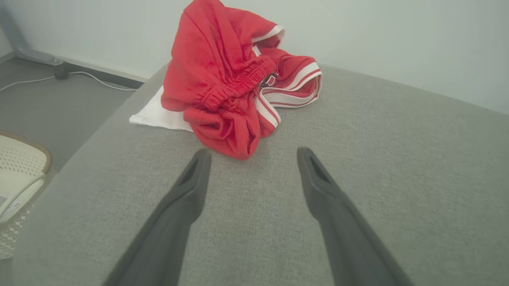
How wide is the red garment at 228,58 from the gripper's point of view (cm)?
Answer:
~15.4 cm
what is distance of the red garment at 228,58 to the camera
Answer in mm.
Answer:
~252 mm
